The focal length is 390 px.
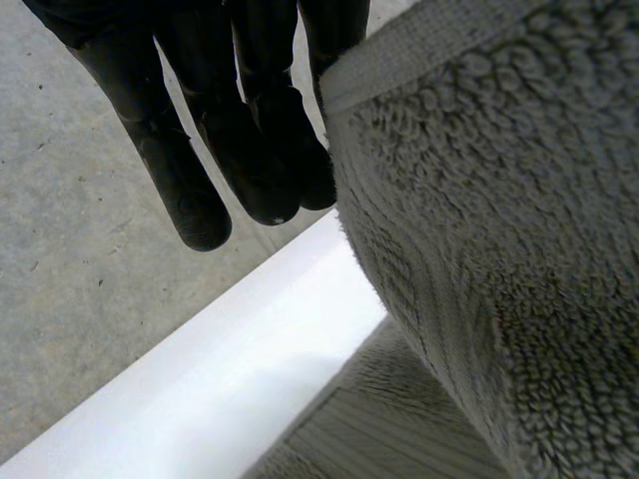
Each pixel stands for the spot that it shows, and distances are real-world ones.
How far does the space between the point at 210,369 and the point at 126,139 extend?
31.4cm

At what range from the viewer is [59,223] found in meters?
0.436

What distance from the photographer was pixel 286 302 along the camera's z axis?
0.378 meters

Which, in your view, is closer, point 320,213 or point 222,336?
point 222,336

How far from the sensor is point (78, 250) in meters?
0.444

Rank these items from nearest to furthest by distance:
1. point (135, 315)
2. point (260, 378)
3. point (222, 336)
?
1. point (260, 378)
2. point (222, 336)
3. point (135, 315)

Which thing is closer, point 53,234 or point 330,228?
point 53,234

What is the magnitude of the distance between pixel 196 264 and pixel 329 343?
30.4 cm

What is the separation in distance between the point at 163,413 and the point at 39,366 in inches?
7.85

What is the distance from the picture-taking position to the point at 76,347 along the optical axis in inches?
17.12

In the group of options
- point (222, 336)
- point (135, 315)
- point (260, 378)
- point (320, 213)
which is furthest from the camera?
point (320, 213)

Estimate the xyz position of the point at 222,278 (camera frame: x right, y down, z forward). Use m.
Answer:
(-0.134, 0.049, 0.536)

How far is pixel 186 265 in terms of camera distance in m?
0.511

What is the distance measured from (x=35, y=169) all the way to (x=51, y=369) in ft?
0.723

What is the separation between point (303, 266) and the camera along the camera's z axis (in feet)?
1.478

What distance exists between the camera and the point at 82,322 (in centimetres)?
44.0

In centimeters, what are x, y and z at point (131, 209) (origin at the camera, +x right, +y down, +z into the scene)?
(-23.2, -4.2, 48.0)

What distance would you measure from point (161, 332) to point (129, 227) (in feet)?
0.448

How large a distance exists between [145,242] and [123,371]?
0.155 meters

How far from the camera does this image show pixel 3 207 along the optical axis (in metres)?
0.409

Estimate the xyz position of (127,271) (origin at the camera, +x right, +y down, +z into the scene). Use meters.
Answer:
(-0.233, 0.035, 0.471)

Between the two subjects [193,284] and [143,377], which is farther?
[193,284]

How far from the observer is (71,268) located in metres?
0.439
